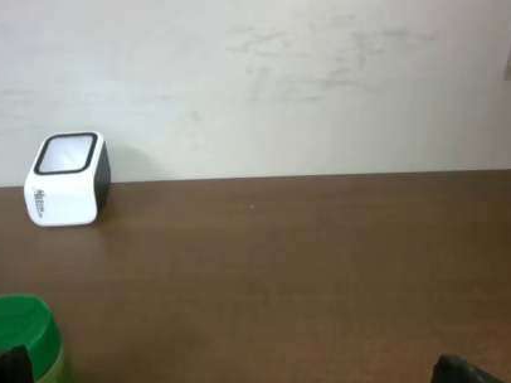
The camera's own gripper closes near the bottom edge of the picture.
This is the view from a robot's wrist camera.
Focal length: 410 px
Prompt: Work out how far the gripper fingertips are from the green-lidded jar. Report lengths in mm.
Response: 196

